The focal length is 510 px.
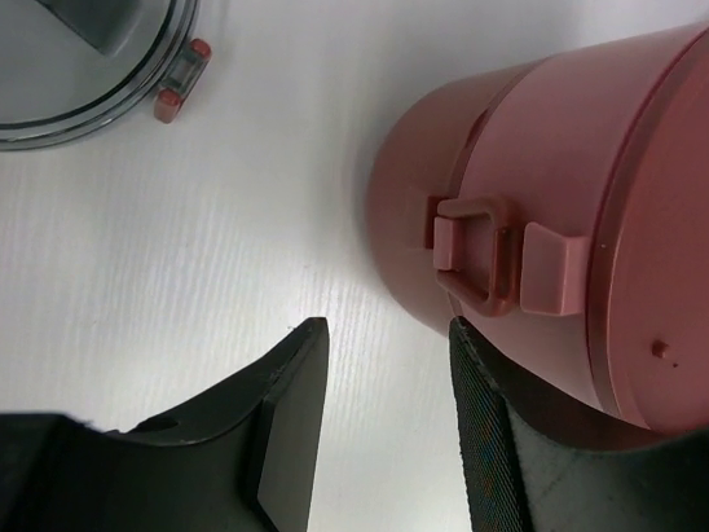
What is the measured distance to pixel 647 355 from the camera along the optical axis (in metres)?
0.151

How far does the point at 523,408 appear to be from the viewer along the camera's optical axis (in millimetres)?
80

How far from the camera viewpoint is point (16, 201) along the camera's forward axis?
21.9 cm

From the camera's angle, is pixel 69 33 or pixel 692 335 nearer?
pixel 692 335

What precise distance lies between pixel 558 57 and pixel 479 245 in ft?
0.264

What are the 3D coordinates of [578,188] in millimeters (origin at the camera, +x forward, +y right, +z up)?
(131, 60, 21)

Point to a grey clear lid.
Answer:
[65, 44]

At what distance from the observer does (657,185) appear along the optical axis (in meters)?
0.133

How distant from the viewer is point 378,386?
302mm

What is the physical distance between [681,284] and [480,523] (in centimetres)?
10.1

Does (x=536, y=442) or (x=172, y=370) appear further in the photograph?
(x=172, y=370)

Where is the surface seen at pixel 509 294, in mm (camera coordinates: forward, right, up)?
(151, 47, -9)

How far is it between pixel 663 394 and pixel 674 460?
0.478 feet

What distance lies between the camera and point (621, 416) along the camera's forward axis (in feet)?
0.466

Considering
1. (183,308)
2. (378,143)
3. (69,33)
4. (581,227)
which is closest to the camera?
(581,227)

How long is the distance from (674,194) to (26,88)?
219mm

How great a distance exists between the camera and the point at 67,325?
0.772ft

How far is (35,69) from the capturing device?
18.6 cm
